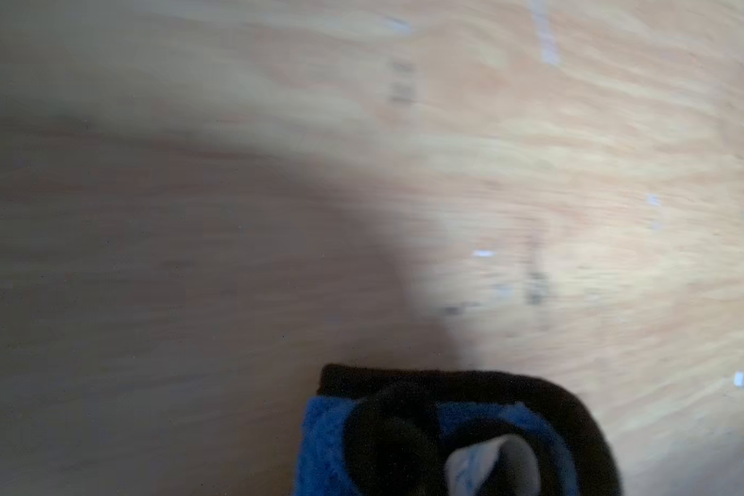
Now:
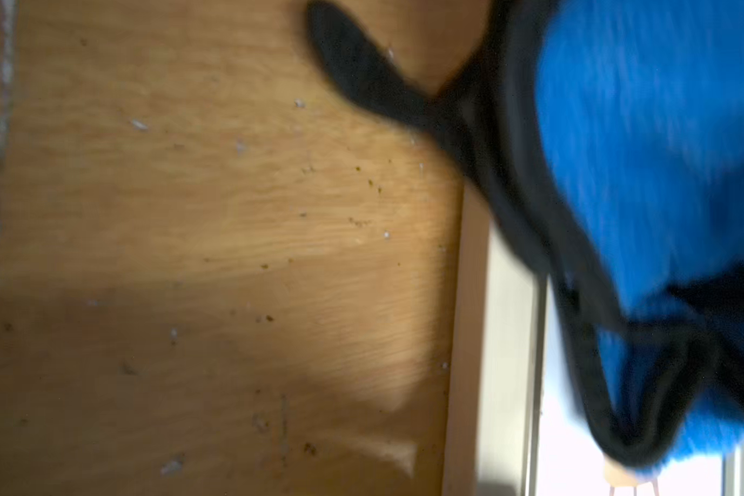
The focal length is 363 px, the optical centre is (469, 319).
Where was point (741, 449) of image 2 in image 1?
out of view
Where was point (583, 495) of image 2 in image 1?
out of view
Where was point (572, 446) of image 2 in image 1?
out of view
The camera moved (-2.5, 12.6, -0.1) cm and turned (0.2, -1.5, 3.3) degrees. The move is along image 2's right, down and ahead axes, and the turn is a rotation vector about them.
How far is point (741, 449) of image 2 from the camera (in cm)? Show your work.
Match in image 1: out of view, so can't triangulate
Depth ≈ 13.7 cm
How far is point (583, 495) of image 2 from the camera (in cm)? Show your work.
Match in image 1: out of view, so can't triangulate
Depth ≈ 11.6 cm
